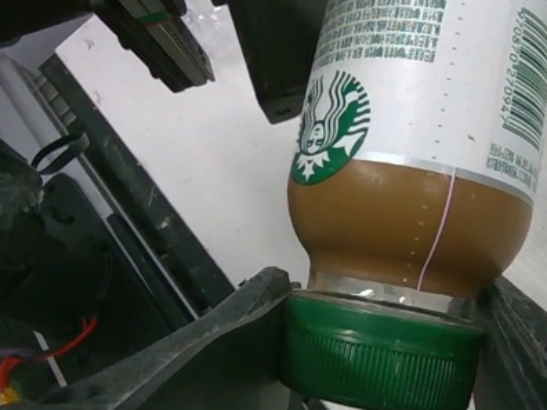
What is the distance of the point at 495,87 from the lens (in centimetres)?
10.4

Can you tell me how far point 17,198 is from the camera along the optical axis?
0.33 metres

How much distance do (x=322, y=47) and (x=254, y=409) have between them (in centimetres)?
7.1

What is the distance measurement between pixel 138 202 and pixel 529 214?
371 mm

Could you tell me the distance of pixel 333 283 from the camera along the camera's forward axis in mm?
114

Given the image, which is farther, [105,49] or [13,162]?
[105,49]

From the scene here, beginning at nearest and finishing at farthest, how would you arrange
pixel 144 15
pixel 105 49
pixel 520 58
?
pixel 520 58 → pixel 144 15 → pixel 105 49

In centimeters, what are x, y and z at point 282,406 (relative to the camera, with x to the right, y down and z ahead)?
(0.2, 4.2, 12.8)

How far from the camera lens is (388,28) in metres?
0.11

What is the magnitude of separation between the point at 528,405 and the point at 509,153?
46 mm

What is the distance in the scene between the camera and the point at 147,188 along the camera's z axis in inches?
17.93

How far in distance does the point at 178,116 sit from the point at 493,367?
0.40 m

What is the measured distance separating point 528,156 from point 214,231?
31.1cm

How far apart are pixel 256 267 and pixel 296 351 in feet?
0.88

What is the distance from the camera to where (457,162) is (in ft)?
0.33

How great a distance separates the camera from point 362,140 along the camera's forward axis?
4.16 inches

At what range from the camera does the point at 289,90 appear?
19.8 cm

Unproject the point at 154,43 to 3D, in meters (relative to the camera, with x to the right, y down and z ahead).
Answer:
(-0.029, -0.040, 0.157)

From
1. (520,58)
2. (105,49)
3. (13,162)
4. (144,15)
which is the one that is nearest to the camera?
(520,58)

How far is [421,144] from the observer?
0.10 metres

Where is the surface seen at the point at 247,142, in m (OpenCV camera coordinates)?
(-0.015, -0.043, 0.427)

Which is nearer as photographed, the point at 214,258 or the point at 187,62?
the point at 187,62

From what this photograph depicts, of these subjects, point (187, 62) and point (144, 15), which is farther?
point (187, 62)
